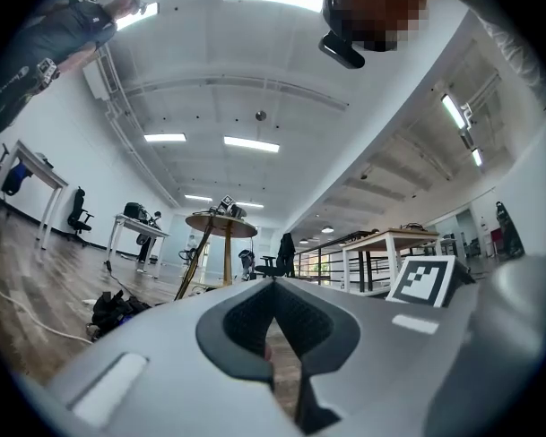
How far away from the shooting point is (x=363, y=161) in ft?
17.718

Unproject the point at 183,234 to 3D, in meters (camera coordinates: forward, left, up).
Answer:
(15.521, 11.509, -2.051)

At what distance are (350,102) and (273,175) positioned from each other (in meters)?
9.469

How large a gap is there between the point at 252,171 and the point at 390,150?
12.685 m

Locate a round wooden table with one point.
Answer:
(221,226)

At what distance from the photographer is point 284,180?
1416.4 centimetres

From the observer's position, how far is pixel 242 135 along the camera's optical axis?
9372mm

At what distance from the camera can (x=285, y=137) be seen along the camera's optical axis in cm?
920.0

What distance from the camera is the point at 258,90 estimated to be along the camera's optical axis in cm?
610.2

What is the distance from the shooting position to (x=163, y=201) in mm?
14304

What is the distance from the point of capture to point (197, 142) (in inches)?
391.75

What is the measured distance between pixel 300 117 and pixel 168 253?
65.358 ft

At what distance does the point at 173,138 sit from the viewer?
690.1 centimetres

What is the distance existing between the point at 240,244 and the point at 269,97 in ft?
48.231

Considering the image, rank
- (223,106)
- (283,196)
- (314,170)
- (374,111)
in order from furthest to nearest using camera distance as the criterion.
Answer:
(283,196) → (314,170) → (223,106) → (374,111)

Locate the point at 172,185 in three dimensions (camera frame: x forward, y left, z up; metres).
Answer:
(13.959, 12.158, 3.911)

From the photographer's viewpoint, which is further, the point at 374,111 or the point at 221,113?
the point at 221,113

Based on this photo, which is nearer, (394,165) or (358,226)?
(394,165)
